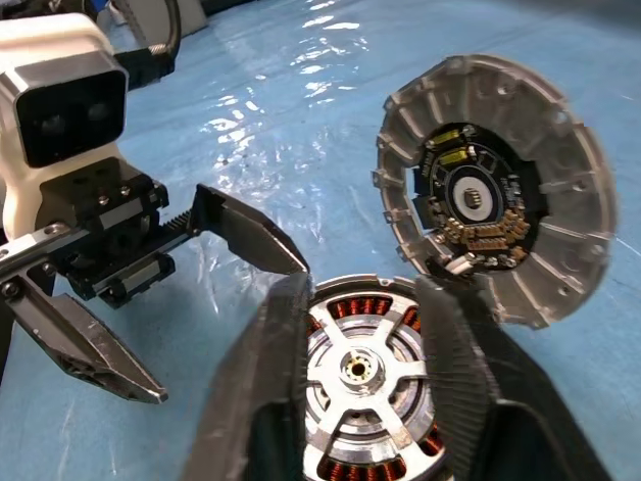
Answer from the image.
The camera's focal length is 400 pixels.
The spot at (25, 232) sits 7 inches from the camera.
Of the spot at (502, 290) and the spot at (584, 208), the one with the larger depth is the spot at (502, 290).
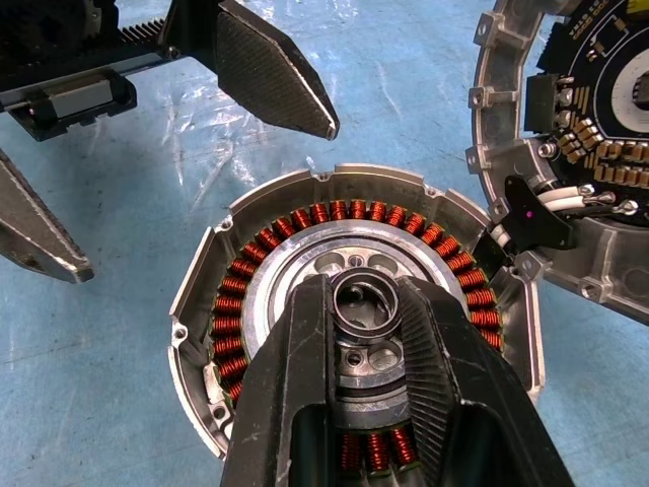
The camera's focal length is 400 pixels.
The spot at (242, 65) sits 5 inches from the camera.
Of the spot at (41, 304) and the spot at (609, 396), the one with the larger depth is the spot at (41, 304).
